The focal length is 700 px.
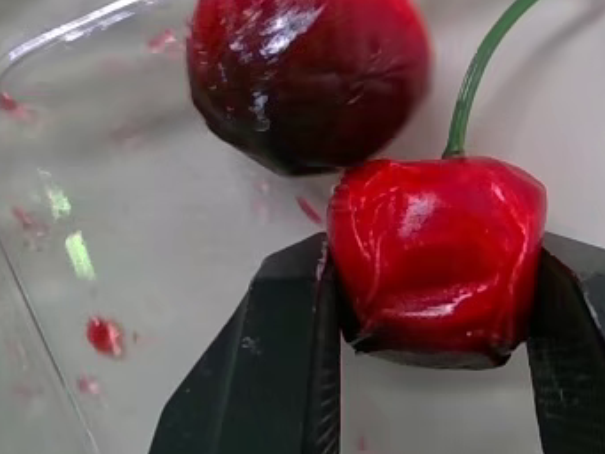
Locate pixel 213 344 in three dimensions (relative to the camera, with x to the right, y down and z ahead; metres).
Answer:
(-0.009, 0.012, 0.075)

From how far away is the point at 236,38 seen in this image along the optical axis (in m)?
0.085

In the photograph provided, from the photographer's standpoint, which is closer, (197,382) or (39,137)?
(197,382)

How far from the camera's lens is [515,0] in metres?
0.103

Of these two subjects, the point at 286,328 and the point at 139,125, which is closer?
the point at 286,328

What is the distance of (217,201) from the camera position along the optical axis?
0.113 m

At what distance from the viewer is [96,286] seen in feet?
0.378

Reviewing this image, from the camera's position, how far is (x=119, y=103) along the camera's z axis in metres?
0.113

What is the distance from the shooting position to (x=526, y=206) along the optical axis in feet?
0.276

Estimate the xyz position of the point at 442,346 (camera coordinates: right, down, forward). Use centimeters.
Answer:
(1.7, 1.4, 8.3)

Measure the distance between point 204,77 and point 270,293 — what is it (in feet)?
0.092

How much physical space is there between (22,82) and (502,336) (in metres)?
0.083

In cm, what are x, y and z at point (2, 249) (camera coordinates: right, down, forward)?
(-4.7, 0.3, 11.5)

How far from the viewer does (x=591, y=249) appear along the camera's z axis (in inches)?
3.27

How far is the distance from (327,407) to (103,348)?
0.179 feet

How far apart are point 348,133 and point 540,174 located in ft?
0.114

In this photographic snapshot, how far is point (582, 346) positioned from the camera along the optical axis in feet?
0.232

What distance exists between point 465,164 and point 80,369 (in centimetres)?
7.0

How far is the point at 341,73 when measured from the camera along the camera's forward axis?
84mm

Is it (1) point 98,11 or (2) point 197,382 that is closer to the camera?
(2) point 197,382
